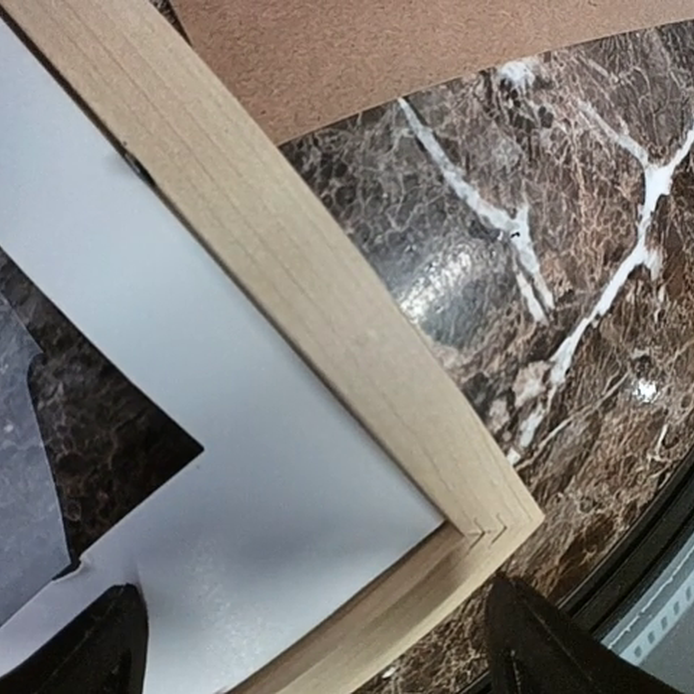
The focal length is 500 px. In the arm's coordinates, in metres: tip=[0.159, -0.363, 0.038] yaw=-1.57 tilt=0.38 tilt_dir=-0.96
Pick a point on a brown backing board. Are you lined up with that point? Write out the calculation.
Brown backing board: at (307, 64)
Where the gripper would land: (302, 581)
Error right in the image ≈ 0.008 m
Error up in the image ≈ 0.111 m
Image right, in the arm's axes = (cos(yaw), sin(yaw)) = (cos(-1.57), sin(-1.57)) = (0.001, -1.000)
Image up, in the arm's axes = (-sin(yaw), cos(yaw)) = (1.000, 0.001)
Move = error right * image right + error up * image up = 0.008 * (0.001, -1.000) + 0.111 * (1.000, 0.001) = (0.111, -0.008) m
Goal = tip + move = (0.159, -0.363) + (0.111, -0.008) = (0.270, -0.371) m
Length of the move = sqrt(0.111^2 + (-0.008)^2) = 0.111 m
Lined up (within 0.02 m)? 0.111 >= 0.02, so no
